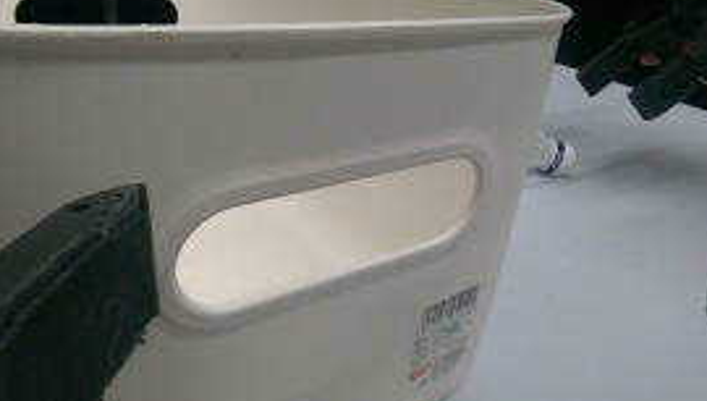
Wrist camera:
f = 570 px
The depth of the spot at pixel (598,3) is 105.5 cm.
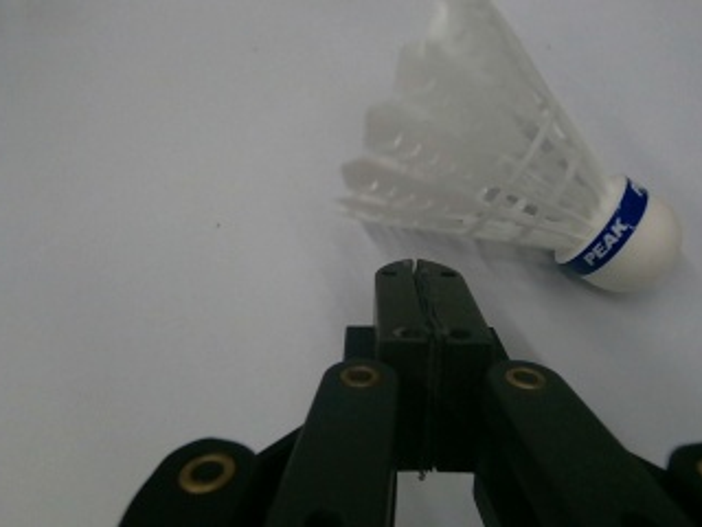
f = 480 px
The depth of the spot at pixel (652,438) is 10.7 cm.
